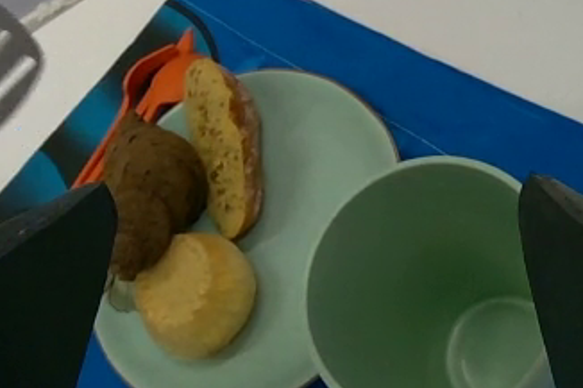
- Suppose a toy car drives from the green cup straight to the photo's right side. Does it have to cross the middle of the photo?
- no
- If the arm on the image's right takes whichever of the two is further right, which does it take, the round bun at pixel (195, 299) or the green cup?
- the green cup
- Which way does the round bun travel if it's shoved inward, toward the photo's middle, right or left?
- right
